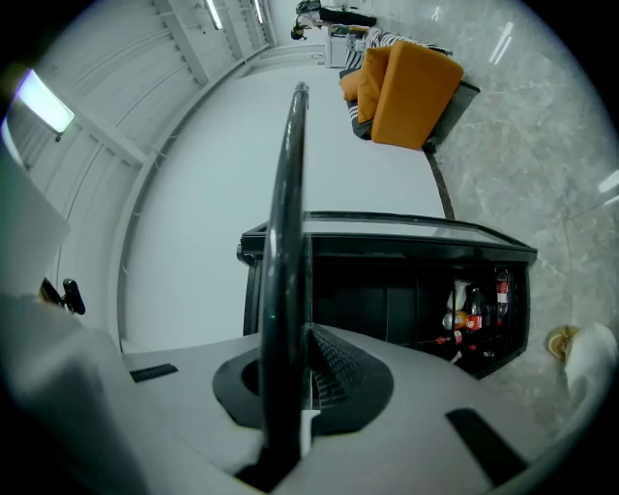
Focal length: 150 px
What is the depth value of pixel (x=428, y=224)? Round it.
20 inches
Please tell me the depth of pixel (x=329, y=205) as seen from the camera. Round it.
30 inches
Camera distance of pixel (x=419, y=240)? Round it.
10 inches
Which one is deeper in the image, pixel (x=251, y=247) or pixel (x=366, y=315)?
Pixel (x=366, y=315)
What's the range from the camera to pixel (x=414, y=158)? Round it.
31 inches
